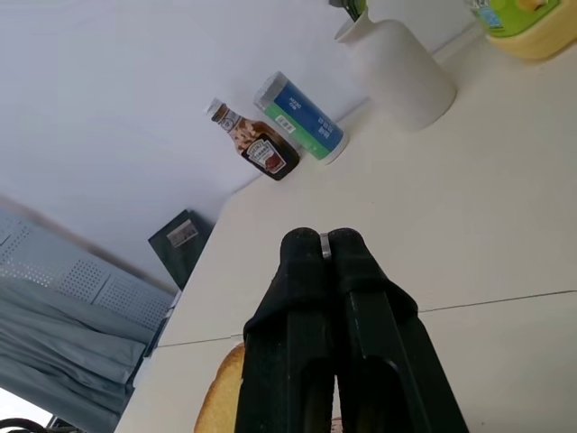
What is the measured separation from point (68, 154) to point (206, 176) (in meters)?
0.40

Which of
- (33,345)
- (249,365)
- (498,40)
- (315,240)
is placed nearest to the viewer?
(249,365)

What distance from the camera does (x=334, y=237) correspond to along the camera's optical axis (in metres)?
0.09

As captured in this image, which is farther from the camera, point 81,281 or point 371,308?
point 81,281

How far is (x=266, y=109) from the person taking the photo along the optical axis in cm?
50.5

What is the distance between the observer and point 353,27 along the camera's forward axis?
0.35 m

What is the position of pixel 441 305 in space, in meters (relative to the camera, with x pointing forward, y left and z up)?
(0.257, -0.115, -0.064)

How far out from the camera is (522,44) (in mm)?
310

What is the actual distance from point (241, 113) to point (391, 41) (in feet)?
1.20

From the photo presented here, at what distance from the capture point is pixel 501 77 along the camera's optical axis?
0.35 metres

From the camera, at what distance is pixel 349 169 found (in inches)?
19.19

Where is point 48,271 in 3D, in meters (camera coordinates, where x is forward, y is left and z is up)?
(1.281, 0.851, -0.196)

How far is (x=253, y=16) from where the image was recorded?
527 mm

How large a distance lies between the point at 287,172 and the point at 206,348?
1.074ft

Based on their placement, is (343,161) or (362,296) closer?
(362,296)

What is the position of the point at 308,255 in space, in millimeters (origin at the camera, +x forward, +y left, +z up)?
(81, -6, -9)

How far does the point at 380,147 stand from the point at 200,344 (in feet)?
1.25

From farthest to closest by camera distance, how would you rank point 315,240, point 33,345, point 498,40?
point 33,345
point 498,40
point 315,240

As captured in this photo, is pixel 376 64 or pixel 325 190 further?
pixel 325 190

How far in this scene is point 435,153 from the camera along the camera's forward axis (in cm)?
36.3

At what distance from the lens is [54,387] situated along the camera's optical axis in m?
1.15

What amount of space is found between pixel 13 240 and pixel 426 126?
1.42 meters

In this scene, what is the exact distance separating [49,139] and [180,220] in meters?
0.39
